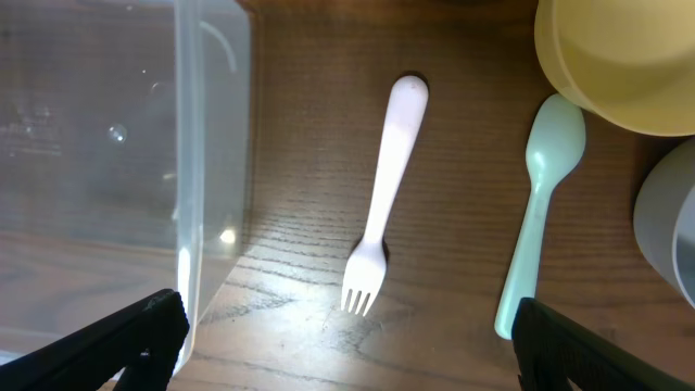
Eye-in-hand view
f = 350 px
**Question:** How far from the camera would you say the surface at column 673, row 90 is, in metres? Roughly is fine. Digits only.
**Answer:** 0.19

**Question:** Compute the depth of the surface at column 536, row 116 in camera coordinates. I need it in metres. Roughly is fine. Digits only.
**Answer:** 0.21

**Question:** How far from the camera would you say the surface at column 369, row 210 is, in metres? Roughly is fine. Digits only.
**Answer:** 0.22

**Question:** Find the distance between the surface at column 283, row 210 and the camera. I need it in metres. Roughly is fine. Digits only.
**Answer:** 0.23

